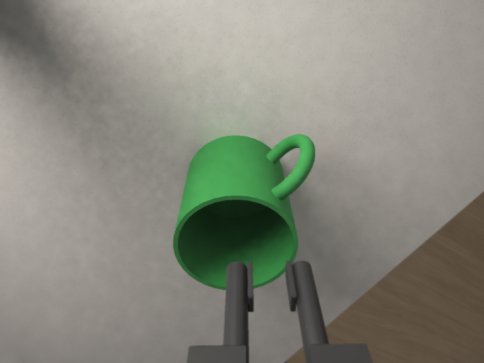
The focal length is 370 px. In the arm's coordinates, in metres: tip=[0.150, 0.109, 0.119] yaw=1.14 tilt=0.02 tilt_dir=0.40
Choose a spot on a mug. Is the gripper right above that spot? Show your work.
Mug: at (240, 219)
Spot straight below the gripper: (253, 129)
Offset right in the picture ≈ -0.013 m
Offset up in the picture ≈ -0.085 m
Picture right, in the arm's axes = (cos(yaw), sin(yaw)) = (cos(1.14), sin(1.14)) = (0.418, 0.909)
Picture up, in the arm's axes = (-sin(yaw), cos(yaw)) = (-0.909, 0.418)
Move = offset right × picture right + offset up × picture up = -0.013 × (0.418, 0.909) + (-0.085) × (-0.909, 0.418) = (0.072, -0.047) m
Target = tip + move = (0.150, 0.109) + (0.072, -0.047) = (0.222, 0.062) m
Length of the move = √(0.072² + (-0.047)²) = 0.086 m
Lined up (within 0.02 m)? 0.086 ≥ 0.02, so no
